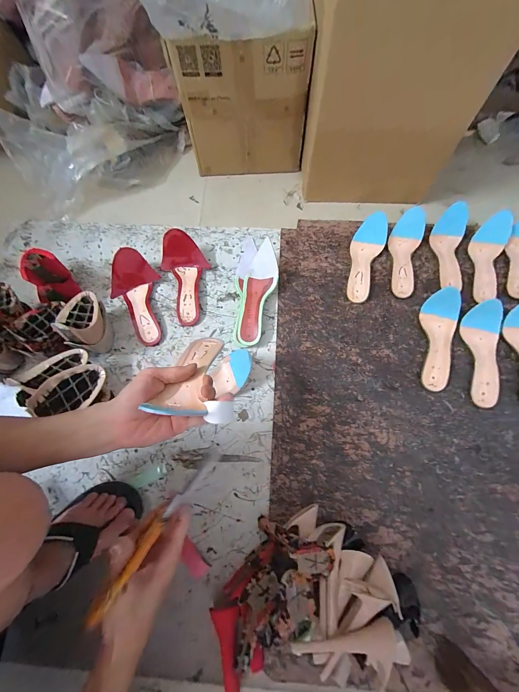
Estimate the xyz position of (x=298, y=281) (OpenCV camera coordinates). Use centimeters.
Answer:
(9.5, -15.8, 65.3)

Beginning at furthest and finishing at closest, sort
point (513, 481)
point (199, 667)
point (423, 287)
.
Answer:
point (423, 287), point (513, 481), point (199, 667)

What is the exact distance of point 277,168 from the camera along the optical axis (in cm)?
76.7

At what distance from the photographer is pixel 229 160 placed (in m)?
0.74

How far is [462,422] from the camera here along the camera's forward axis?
0.54 meters

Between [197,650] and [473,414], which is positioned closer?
[197,650]

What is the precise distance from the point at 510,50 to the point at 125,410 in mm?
837

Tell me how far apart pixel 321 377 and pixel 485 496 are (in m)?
0.36

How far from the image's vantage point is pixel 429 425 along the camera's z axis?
21.06 inches

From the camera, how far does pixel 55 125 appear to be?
739 mm

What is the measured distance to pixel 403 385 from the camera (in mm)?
566

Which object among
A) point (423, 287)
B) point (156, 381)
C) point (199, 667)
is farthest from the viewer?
point (423, 287)

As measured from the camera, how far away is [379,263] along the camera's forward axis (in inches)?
26.31

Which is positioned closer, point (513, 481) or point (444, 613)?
point (444, 613)

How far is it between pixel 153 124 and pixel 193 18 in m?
0.38

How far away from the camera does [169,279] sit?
2.199ft

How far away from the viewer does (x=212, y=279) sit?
66.5 centimetres

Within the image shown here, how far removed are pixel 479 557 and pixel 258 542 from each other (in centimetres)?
37.9

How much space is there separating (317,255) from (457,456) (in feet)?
1.72

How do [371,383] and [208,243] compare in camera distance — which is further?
[208,243]

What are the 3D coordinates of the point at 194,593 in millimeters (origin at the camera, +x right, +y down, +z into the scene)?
(-112, 425, 460)

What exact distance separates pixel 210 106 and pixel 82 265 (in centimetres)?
49.2

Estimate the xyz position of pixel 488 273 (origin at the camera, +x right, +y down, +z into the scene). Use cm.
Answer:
(55.1, -17.5, 64.6)
